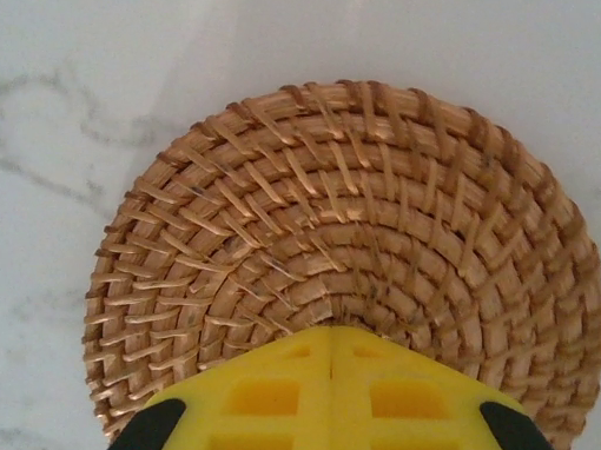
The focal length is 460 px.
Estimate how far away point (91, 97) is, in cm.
8.6
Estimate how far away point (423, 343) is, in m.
0.094
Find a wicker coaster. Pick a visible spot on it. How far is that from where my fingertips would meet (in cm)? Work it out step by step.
Where the fingertips would meet: pixel (331, 352), depth ≈ 9.5 cm
Wicker coaster: pixel (371, 205), depth ≈ 8.7 cm
Forward = object depth − fingertip depth = 8.7 − 9.5 = -0.8 cm
Right of the fingertips ≈ 0.7 cm
Down from the fingertips ≈ -3.0 cm
Total distance = √(forward² + right² + down²) = √((-0.8)² + 0.7² + (-3.0)²) = 3.2 cm
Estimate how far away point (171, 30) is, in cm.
8.4
